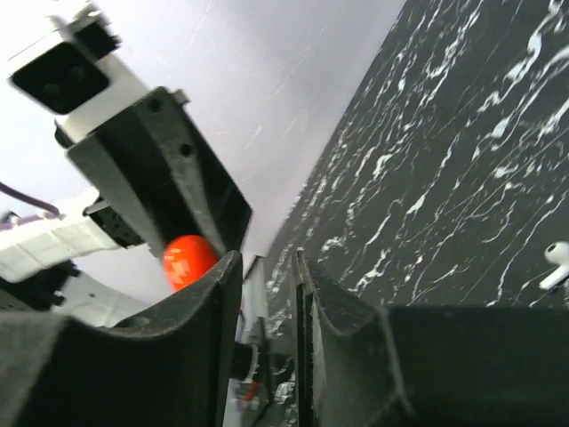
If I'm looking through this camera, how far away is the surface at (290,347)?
Approx. 53.7 cm
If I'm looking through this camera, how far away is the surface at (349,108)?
Approx. 70.0 cm
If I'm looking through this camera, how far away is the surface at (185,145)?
Approx. 20.8 cm
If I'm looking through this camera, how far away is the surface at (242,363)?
Approx. 58.3 cm
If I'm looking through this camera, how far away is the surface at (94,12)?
Approx. 19.8 cm
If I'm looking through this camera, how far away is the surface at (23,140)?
Approx. 68.4 cm
